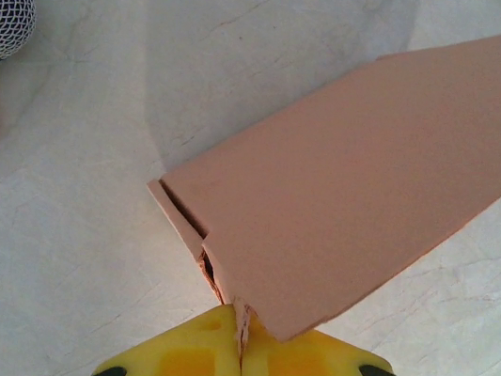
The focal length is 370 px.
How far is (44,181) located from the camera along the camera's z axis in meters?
0.18

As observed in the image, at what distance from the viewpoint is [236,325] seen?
0.08 metres

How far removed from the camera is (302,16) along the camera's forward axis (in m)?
0.21

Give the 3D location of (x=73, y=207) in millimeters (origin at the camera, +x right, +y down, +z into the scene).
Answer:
(-92, 10, 186)

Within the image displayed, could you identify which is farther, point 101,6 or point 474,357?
point 474,357

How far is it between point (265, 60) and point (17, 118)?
13.3 cm

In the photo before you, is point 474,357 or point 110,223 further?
point 474,357

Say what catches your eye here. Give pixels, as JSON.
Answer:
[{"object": "box", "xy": [366, 197]}]

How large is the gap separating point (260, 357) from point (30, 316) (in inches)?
6.63

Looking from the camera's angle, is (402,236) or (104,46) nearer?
(402,236)

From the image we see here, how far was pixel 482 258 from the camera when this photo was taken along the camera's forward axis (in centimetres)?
26.5

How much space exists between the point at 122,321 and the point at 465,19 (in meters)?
0.28

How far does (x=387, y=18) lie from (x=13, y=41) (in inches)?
8.05

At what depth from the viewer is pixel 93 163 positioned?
0.19 metres

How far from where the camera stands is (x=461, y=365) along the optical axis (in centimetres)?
26.8

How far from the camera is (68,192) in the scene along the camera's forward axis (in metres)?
0.18

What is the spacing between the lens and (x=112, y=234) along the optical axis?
19.3 cm

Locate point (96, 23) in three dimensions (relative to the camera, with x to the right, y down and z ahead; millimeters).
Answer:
(-78, -83, 183)
